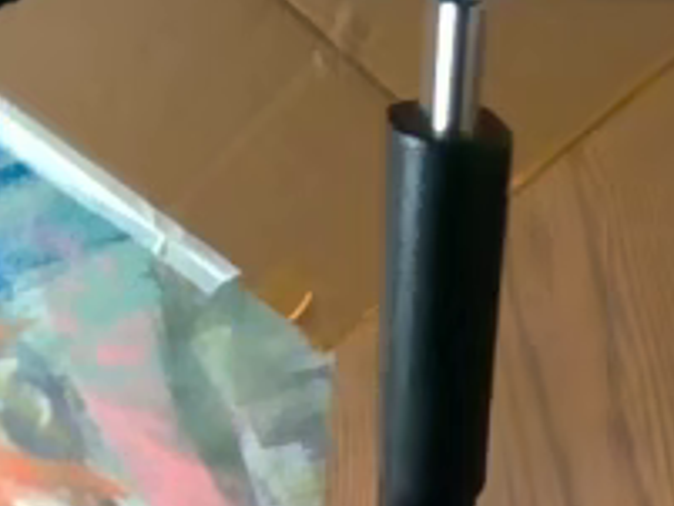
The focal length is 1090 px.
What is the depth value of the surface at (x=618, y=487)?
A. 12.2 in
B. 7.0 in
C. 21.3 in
C.

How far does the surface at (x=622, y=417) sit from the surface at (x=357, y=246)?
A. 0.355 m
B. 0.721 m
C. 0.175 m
A.

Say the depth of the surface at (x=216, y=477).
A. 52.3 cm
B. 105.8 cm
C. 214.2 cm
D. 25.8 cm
B.

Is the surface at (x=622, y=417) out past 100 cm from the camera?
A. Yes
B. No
B.

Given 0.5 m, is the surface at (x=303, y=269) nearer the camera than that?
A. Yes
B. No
B.

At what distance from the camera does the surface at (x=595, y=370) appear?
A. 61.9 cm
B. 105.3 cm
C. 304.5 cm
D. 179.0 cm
A.

